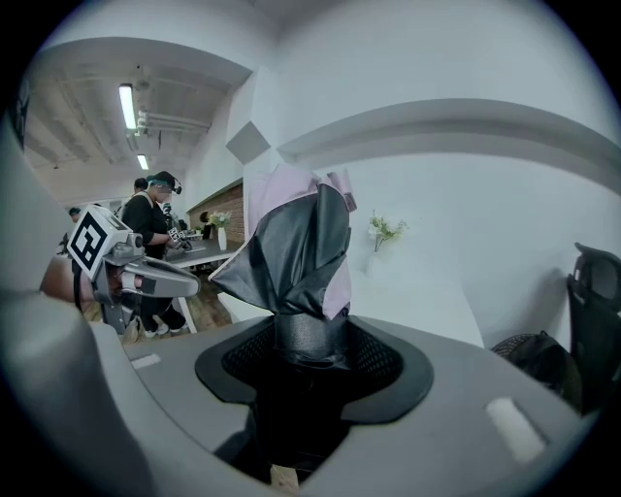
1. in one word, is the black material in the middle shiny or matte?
shiny
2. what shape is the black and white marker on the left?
it's a square, tilted a bit.
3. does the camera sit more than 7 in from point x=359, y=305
yes
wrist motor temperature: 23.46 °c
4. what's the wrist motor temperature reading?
the wrist motor is reading 23.46 °c.
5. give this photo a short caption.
fisheye view of a bright white workspace
